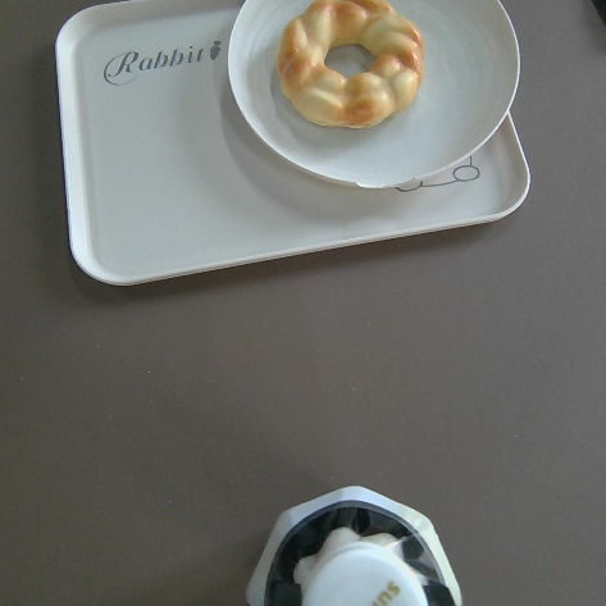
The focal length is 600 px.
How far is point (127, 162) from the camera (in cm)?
41.0
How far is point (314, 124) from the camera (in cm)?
41.7
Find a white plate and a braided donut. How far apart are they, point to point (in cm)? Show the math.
White plate: pixel (465, 96), depth: about 42.1 cm
Braided donut: pixel (328, 99), depth: about 39.5 cm
Offset across the image: about 9.8 cm
Depth offset = 42.1 - 39.5 = 2.6 cm
Straight-line distance = sqrt(offset across the image^2 + depth offset^2) = sqrt(9.8^2 + 2.6^2) = 10.1 cm
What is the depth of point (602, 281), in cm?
39.3
